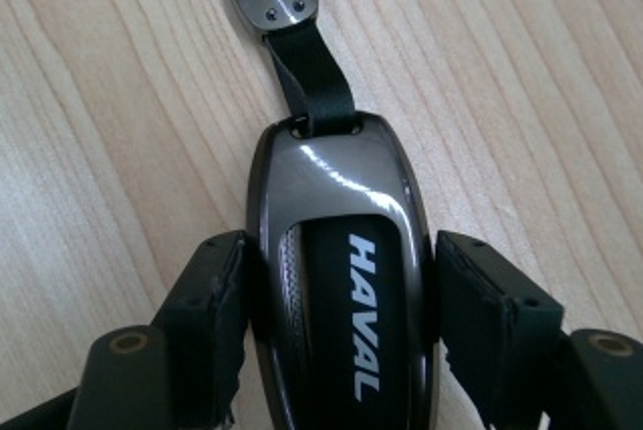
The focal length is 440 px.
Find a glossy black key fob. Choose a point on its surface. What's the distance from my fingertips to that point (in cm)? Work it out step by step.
Where the fingertips would meet: pixel (338, 265), depth: about 11.2 cm
Glossy black key fob: pixel (343, 326), depth: about 8.3 cm
Ahead = object depth - fingertip depth = 8.3 - 11.2 = -2.9 cm
Right of the fingertips: about -0.1 cm
Down from the fingertips: about 1.0 cm
Total distance = sqrt(ahead^2 + right^2 + down^2) = sqrt((-2.9)^2 + (-0.1)^2 + 1.0^2) = 3.1 cm
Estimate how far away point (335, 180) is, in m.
0.080
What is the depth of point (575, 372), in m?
0.061
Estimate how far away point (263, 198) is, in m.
0.081
